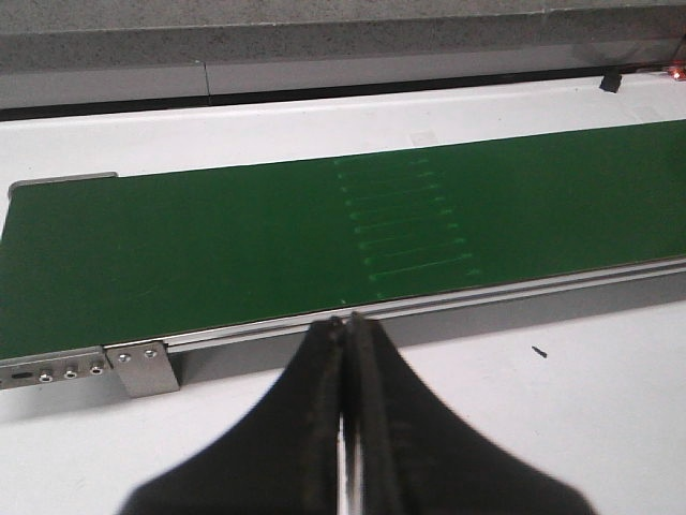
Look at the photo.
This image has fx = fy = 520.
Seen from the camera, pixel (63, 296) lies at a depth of 34.2 centimetres.
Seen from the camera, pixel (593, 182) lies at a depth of 43.9 centimetres.
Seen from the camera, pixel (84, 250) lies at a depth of 36.7 centimetres.
